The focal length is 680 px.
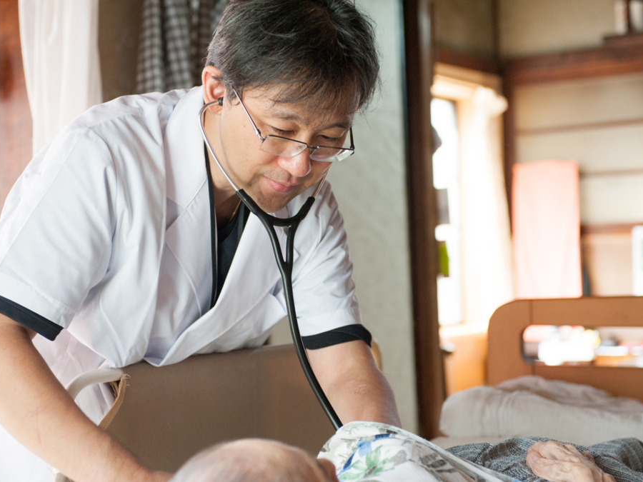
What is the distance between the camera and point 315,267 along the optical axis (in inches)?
45.7

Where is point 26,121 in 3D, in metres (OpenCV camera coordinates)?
(-0.78, -0.31, 1.77)

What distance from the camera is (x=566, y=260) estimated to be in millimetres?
3599

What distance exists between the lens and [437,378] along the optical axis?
2864 millimetres

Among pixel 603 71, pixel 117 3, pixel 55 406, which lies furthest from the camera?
pixel 603 71

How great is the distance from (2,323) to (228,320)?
0.38 metres

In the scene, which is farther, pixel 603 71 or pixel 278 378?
pixel 603 71

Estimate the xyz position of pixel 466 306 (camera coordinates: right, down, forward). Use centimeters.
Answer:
(79, 36, 371)

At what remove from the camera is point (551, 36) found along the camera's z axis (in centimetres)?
360

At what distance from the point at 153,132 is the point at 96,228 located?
0.20 metres

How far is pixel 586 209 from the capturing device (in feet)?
11.9

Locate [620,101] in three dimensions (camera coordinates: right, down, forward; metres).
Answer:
(1.55, -0.72, 3.55)

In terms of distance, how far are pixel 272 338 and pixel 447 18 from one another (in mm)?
2012

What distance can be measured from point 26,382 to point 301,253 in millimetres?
506

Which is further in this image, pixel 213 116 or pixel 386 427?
pixel 213 116

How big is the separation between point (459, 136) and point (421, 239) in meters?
1.04

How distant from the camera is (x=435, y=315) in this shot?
2.87m

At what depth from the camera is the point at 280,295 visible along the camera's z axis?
3.88ft

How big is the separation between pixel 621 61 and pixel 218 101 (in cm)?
317

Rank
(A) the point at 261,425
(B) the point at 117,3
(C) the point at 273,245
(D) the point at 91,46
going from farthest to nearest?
(B) the point at 117,3, (D) the point at 91,46, (A) the point at 261,425, (C) the point at 273,245

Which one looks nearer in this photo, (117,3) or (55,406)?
(55,406)

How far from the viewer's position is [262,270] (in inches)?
44.3

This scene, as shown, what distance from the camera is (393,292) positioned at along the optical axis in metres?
2.83
